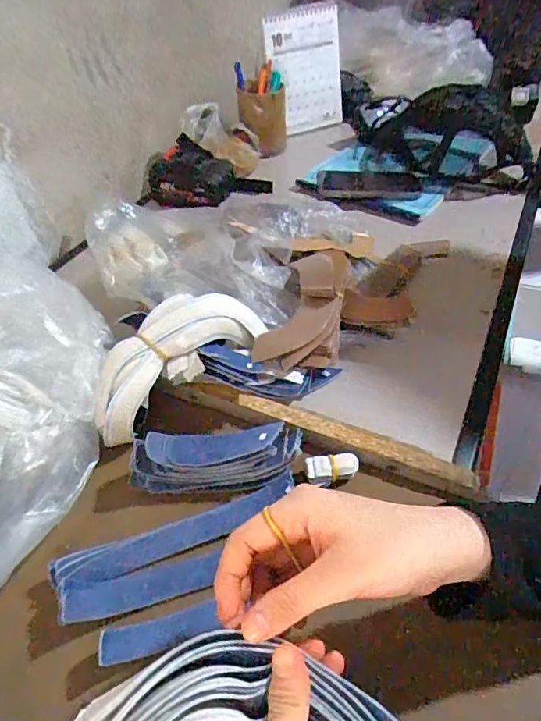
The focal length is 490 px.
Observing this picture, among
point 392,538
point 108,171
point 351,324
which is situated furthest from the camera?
point 108,171

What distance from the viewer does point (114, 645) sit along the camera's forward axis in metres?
0.326

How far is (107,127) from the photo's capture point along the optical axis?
2.349 ft

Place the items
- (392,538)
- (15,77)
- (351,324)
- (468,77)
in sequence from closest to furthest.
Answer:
(392,538)
(351,324)
(15,77)
(468,77)

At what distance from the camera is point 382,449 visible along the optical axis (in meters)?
0.415

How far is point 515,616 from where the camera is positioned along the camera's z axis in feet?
1.077

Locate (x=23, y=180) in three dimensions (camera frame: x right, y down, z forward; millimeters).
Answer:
(-307, -224, 618)

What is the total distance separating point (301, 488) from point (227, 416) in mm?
225

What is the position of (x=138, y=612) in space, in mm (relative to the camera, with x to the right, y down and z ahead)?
(-95, 181, 347)

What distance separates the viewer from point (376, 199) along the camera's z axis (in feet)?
2.366

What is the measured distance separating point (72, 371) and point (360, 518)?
27.1 cm

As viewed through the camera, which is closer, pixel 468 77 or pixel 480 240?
pixel 480 240

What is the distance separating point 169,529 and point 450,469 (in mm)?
232

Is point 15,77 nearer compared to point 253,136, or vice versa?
point 15,77

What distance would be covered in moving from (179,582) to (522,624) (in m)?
0.242

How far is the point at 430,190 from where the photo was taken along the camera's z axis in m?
0.746

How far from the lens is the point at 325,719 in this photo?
23.4 centimetres

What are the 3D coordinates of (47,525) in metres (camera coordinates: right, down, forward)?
(-0.173, 0.128, 0.377)

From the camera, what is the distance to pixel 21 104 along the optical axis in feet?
1.932

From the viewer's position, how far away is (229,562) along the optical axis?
25.6 cm

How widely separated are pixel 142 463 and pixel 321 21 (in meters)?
0.846

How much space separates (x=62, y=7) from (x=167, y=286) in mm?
389

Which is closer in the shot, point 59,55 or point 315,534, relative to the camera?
point 315,534
